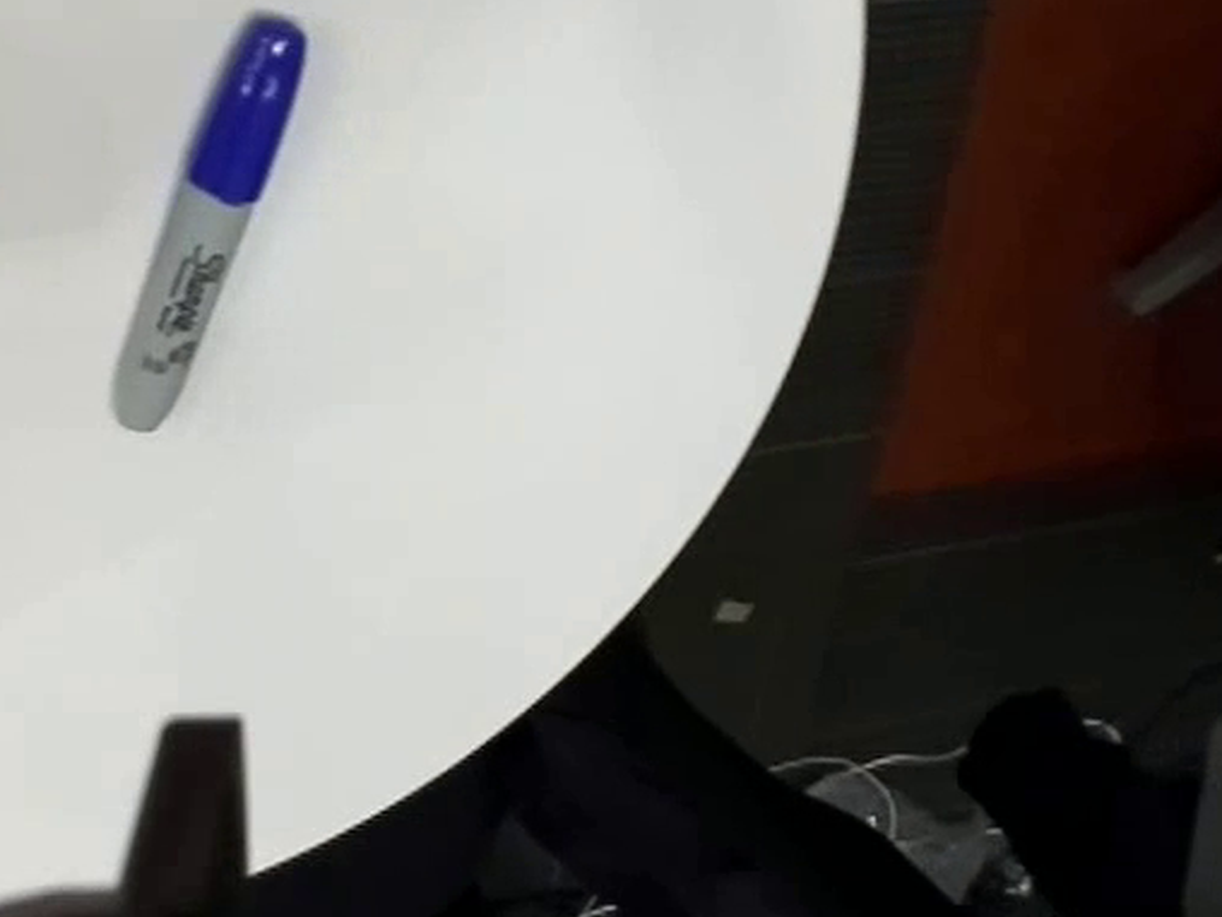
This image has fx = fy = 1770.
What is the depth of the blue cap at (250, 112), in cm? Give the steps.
Actual size ≈ 5.1 cm
Endpoints: (219, 198), (284, 19)
Apparent size = √((284 − 219)² + (198 − 19)²) = 190 px
Depth = focal length × actual size ÷ apparent size = 1770 × 5.1 ÷ 190 = 47.5 cm
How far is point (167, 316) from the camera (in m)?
0.52
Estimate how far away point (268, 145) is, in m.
0.48
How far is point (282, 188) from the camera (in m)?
0.52
